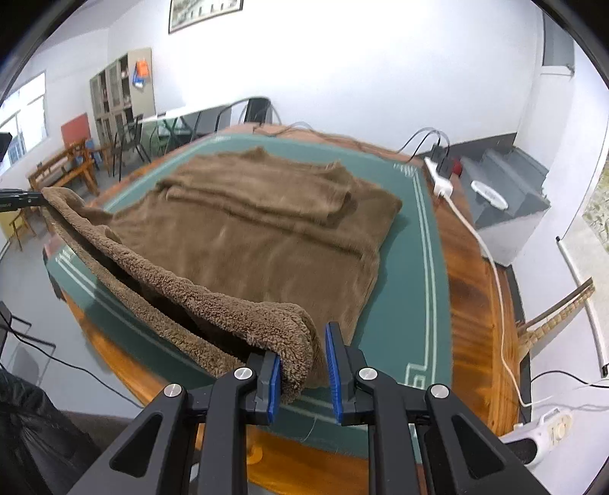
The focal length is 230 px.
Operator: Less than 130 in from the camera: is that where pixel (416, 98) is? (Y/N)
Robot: Y
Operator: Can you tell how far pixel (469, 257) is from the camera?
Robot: About 391 mm.
